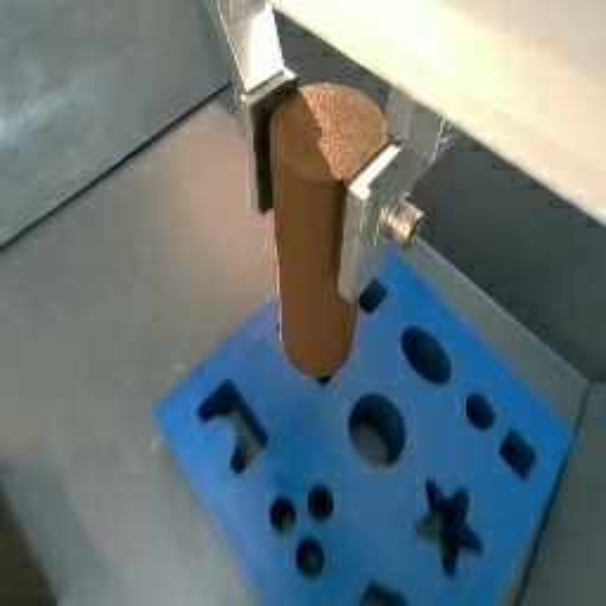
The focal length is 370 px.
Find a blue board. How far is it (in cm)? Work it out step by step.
Pixel: (422, 472)
Edge pixels: (249, 578), (486, 350)
Span in pixels = sqrt((486 - 249)^2 + (578 - 350)^2) = 329 px
Real span ≈ 22.6 cm
Depth = focal length * real span / span in pixels = 370 * 22.6 / 329 = 25.4 cm
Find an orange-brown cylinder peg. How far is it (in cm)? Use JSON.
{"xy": [320, 136], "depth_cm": 11.8}
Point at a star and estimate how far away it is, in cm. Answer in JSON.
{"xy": [446, 521], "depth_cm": 28.3}
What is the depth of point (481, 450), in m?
0.272
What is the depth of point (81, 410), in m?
0.322
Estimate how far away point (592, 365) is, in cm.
34.4
